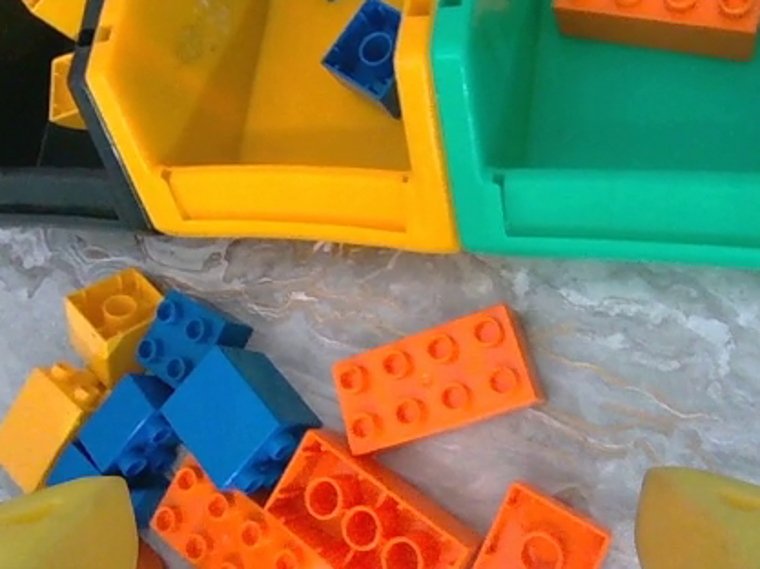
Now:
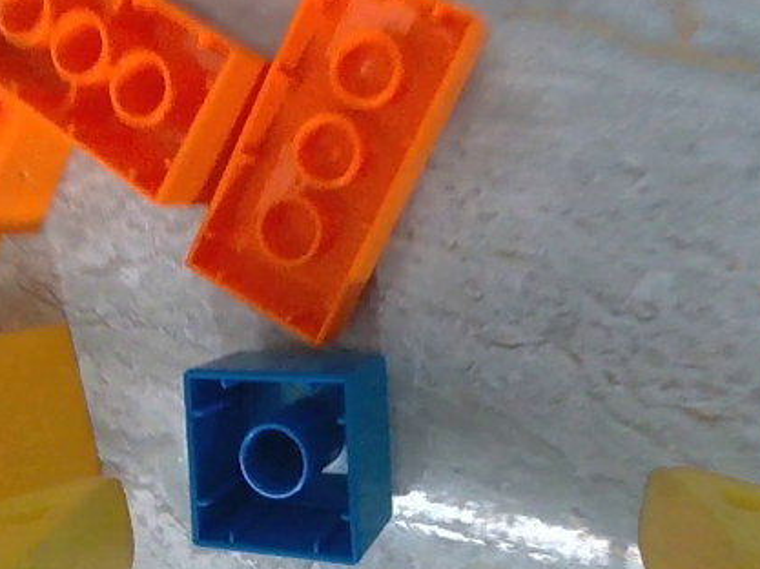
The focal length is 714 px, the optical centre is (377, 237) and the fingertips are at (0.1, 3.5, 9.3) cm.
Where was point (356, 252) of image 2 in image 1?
out of view
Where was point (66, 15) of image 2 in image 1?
[354, 508]
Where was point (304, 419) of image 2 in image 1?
out of view
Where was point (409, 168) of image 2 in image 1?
out of view
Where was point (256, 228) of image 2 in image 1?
out of view
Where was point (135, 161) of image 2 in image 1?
out of view
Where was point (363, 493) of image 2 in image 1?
out of view
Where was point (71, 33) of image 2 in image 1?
[357, 519]
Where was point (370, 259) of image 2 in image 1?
out of view
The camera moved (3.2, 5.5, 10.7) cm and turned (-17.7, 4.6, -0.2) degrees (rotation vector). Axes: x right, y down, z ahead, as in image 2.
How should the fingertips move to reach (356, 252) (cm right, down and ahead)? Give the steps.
Same point in image 1: out of view, so can't triangulate
Estimated depth ≈ 12.9 cm
Right of the camera = (x - centre x) * depth / focal length = (356 - 377) * 12.9 / 714 = -0.4 cm
Down from the camera = (y - centre y) * depth / focal length = (252 - 237) * 12.9 / 714 = 0.3 cm
From the fingertips = (right, down, depth) - fingertips = (-0.4, 0.3, 12.9) - (0.1, 3.5, 9.3) = (-0.5, -3.2, 3.6) cm
Between the fingers? no
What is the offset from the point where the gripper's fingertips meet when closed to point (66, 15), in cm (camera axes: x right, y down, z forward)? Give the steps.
Same point in image 1: (354, 508)
Lens distortion: small
Corrected for the turn = (354, 508) rotated by (17.7, -4.6, 0.2) degrees = (299, 276)
Shift in y = 276 - 15 = 261 px
Pixels from centre = 276 - 237 = 39 px
Depth = (focal length * move down - pixels from centre * move ahead) / shift = (714 * 5.5 - 39 * 10.7) / 261 = (3927 - 417.3) / 261 = 3509.7 / 261 = 13.4 cm
Right of the camera = (x - centre x) * depth / focal length = (66 - 377) * 13.4 / 714 = -5.8 cm
Down from the camera = (y - centre y) * depth / focal length = (15 - 237) * 13.4 / 714 = -4.2 cm
From the fingertips = (right, down, depth) - fingertips = (-5.8, -4.2, 13.4) - (0.1, 3.5, 9.3) = (-5.9, -7.7, 4.1) cm
Between the fingers? no
